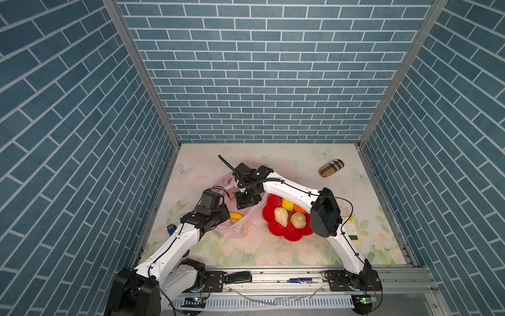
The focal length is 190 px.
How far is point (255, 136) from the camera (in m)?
1.236
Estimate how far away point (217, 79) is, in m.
0.945
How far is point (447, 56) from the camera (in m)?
0.697
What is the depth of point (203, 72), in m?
0.919
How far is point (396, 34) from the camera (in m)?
0.801
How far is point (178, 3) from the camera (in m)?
0.721
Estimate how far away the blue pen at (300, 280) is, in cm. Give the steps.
Endpoints: (287, 280), (312, 280)
True size ≈ 9.8 cm
Size in the image = 312 − 287 = 25 px
Distance from the camera = focal length × true size / size in the image = 190 × 9.8 / 25 = 74.5 cm
